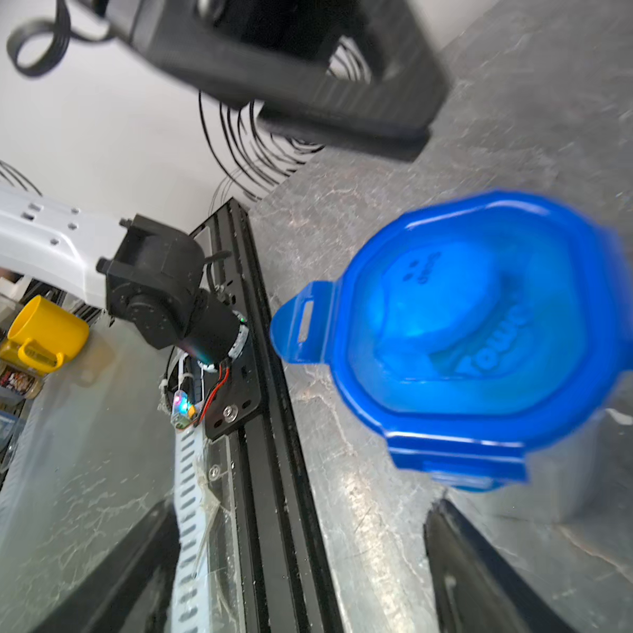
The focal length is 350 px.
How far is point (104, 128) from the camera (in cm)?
52.2
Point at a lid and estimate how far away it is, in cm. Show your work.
Location: (478, 328)
Endpoints: (369, 426), (587, 221)
Apparent span = √((587 - 369)² + (426 - 221)²) = 299 px
Real span ≈ 8.2 cm
Depth = focal length · real span / apparent span = 350 · 8.2 / 299 = 9.6 cm
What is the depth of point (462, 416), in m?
0.095
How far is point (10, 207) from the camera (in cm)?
27.1
